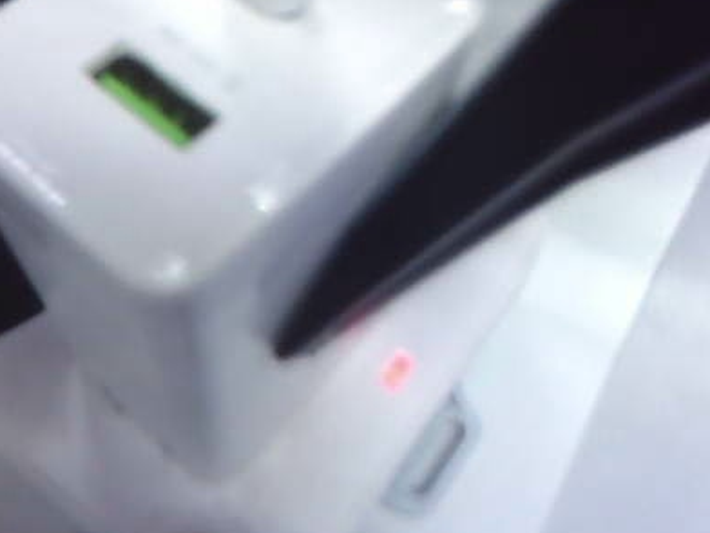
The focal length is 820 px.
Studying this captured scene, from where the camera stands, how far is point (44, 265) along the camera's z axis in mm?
97

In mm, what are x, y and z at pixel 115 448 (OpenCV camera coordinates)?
(-43, 33, 147)

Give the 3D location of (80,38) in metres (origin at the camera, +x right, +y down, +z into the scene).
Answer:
(-0.028, -0.024, 0.084)

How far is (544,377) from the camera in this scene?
164 millimetres

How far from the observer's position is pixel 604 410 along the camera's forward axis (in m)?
0.17

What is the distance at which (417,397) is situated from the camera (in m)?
0.16

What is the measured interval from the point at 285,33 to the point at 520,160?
0.092 ft

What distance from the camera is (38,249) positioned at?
0.09m

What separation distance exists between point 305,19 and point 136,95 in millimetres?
20

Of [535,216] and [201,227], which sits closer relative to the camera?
[201,227]

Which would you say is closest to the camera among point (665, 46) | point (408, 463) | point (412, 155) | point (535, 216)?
point (665, 46)

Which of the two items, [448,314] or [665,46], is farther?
[448,314]

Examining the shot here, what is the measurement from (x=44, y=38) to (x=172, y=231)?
26mm

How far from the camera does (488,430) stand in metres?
0.16

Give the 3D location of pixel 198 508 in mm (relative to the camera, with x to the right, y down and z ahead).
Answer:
(-27, 42, 144)

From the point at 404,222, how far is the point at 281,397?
5.2 cm

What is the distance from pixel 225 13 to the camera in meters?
0.09

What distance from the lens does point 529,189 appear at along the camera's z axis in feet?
0.28

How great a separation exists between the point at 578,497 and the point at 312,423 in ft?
0.17

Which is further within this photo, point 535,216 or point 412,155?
point 535,216

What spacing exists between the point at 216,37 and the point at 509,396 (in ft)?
0.33

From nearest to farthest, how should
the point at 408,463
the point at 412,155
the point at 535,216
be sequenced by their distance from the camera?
1. the point at 412,155
2. the point at 408,463
3. the point at 535,216

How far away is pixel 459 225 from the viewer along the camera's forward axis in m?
0.09
